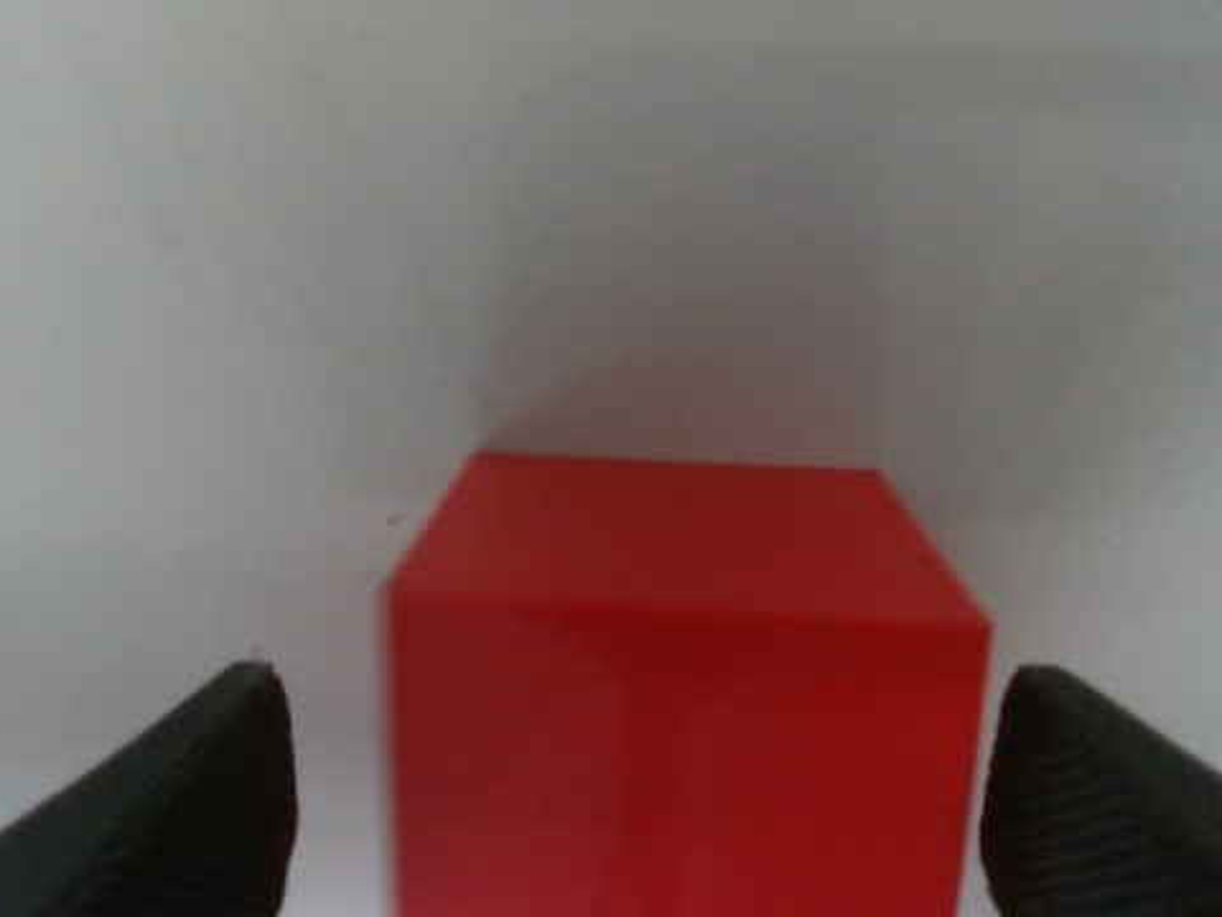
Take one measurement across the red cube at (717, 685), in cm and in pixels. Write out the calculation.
Actual size ~ 5.5 cm
Endpoints: (388, 685), (983, 685)
Size in the image = 983 - 388 = 595 px
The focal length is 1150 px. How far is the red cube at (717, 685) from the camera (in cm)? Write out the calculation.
Depth = focal length * actual size / size in the image = 1150 * 5.5 / 595 = 10.6 cm
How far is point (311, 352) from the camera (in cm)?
13.9
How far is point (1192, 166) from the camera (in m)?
0.13
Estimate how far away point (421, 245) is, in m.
0.14
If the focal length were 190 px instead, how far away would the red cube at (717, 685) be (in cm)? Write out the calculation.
Depth = focal length * actual size / size in the image = 190 * 5.5 / 595 = 1.8 cm
